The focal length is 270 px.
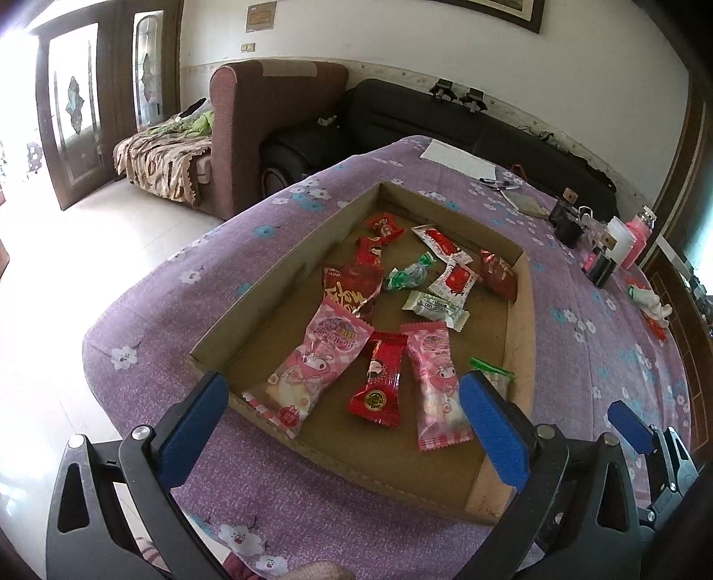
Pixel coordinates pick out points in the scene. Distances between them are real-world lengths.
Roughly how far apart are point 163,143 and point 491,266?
211.4 centimetres

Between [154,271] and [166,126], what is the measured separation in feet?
7.740

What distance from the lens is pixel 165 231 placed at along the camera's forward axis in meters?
1.355

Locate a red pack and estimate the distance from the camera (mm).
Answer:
[379, 378], 167 mm

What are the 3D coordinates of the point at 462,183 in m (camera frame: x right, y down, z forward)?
(0.239, -0.219, 0.486)

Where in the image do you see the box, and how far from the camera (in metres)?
[285,271], 0.210 metres

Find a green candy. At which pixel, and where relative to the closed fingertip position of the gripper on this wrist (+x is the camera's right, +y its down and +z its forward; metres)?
(408, 277), offset (0.057, -0.048, 0.105)

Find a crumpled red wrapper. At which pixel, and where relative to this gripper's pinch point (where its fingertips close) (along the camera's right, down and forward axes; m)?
(351,286), offset (0.007, -0.039, 0.083)

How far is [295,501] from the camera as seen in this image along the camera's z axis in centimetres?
11.8

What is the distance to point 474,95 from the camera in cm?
115.2

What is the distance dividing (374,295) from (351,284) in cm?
2.0

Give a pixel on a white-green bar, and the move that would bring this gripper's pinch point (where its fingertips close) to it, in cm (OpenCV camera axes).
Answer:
[434, 304], offset (7.4, -2.5, 8.4)

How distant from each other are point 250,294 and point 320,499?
0.448 feet

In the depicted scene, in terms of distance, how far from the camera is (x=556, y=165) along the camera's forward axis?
1.088 meters

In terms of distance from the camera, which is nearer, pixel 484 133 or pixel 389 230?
pixel 389 230

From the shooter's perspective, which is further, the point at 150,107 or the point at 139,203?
the point at 150,107

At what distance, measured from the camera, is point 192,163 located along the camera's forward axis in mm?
1253

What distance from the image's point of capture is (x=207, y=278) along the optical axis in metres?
0.216

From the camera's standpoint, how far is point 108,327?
16.3 cm

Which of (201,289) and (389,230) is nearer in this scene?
(201,289)

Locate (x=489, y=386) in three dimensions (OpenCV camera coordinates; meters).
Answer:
(0.057, 0.036, 0.091)

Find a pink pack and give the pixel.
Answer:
(318,362)

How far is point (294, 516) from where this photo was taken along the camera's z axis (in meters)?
0.111
